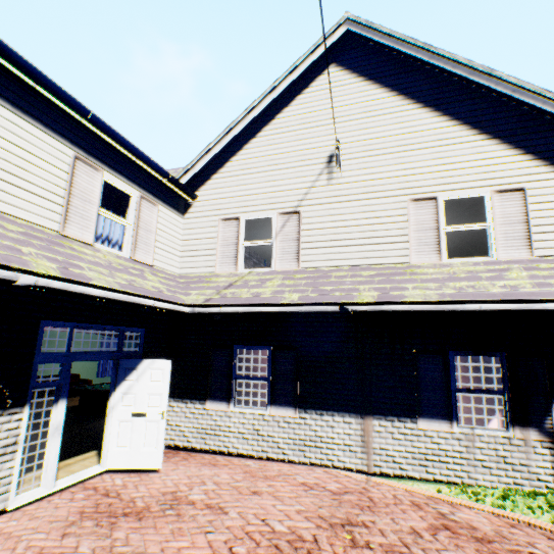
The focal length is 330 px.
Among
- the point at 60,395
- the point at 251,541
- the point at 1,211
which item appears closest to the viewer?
the point at 251,541

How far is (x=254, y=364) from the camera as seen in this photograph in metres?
12.3

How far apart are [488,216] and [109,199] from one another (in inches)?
338

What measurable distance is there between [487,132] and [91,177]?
869cm

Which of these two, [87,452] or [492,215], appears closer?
[492,215]

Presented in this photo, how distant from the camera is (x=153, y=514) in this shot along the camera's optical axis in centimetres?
508

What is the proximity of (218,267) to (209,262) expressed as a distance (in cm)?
35

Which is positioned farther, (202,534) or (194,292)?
(194,292)

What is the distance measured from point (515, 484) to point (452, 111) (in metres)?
8.10

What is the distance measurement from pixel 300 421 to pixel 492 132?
7.99 meters

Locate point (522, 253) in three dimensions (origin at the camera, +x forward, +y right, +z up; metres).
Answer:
(6.66, 5.15, 0.49)

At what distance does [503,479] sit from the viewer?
6.00 metres

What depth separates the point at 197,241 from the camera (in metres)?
9.47

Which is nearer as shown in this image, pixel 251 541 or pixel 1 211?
pixel 251 541

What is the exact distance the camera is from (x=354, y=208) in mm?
8108

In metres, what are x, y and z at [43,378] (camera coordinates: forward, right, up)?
(14.85, -10.40, -4.52)

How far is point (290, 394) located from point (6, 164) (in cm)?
688

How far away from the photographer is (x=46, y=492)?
567 centimetres

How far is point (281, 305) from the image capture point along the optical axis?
22.7 feet

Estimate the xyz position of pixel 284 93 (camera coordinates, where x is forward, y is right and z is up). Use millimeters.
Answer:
(9445, 222, 5246)

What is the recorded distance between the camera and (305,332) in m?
7.87

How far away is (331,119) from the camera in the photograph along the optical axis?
8841mm

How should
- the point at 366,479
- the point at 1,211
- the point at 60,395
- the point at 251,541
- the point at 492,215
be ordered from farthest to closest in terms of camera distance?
the point at 492,215
the point at 366,479
the point at 60,395
the point at 1,211
the point at 251,541
